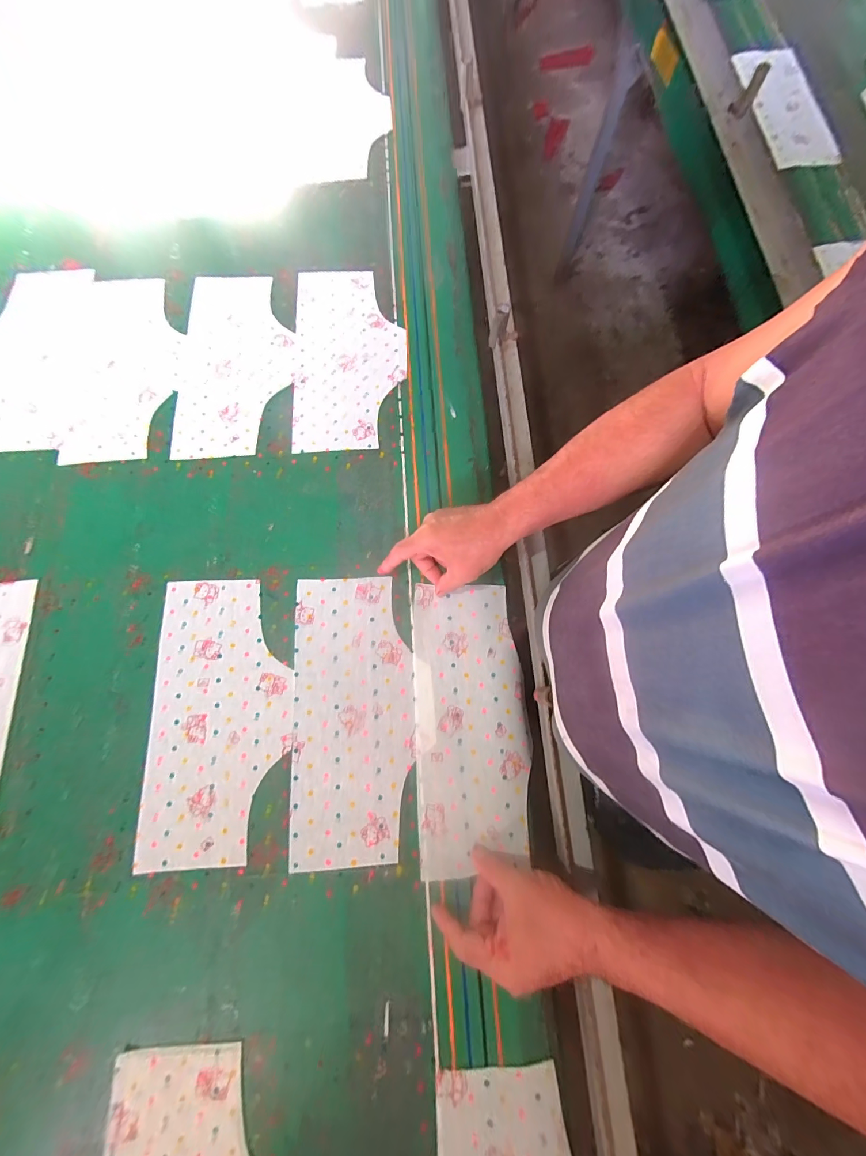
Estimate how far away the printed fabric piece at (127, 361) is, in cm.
59.2
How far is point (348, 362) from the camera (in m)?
0.588
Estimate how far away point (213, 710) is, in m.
0.463
